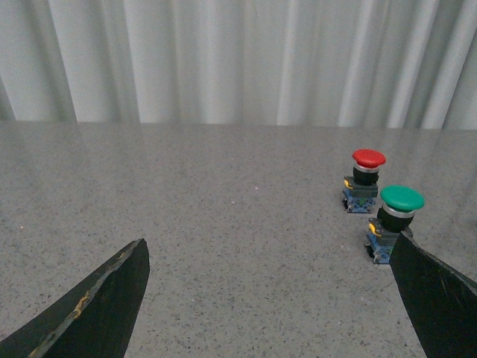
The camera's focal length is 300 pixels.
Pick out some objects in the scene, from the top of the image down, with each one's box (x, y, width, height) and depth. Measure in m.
1. red push button: [353, 149, 33, 20], 0.352 m
2. green push button: [380, 186, 45, 26], 0.279 m

